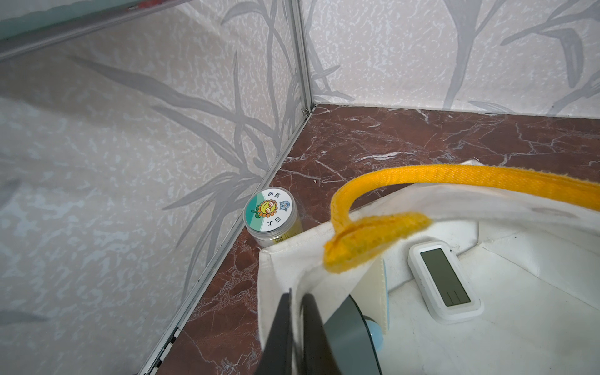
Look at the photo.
The white digital clock at (443, 282) has a depth from the camera of 26.5 centimeters.
Seen from the camera, the sunflower-lidded jar at (269, 211) lies at a depth of 31.7 centimeters.
The segment joining the white digital clock at (443, 282) and the sunflower-lidded jar at (269, 211) has a length of 24.6 centimeters.
The white digital clock at (443, 282) is approximately 6.2 centimeters in width.
